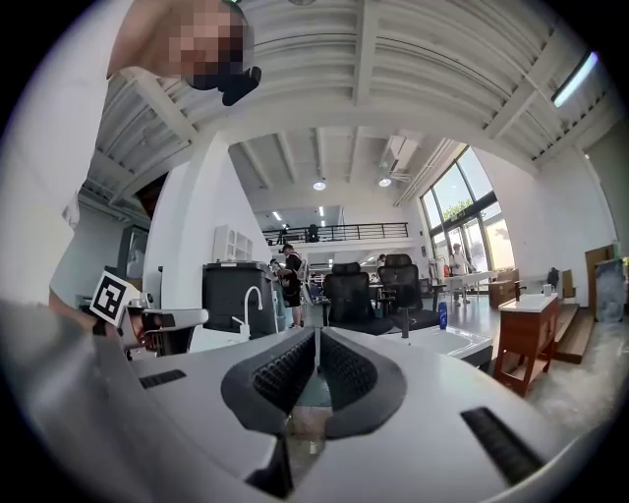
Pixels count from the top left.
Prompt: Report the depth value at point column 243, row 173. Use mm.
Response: 5666

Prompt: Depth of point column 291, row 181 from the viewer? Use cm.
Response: 675.3

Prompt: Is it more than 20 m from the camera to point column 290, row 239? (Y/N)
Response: N

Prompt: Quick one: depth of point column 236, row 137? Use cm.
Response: 121.6

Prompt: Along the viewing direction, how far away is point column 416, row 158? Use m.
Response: 4.719

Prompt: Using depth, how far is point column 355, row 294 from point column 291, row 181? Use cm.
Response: 674.6

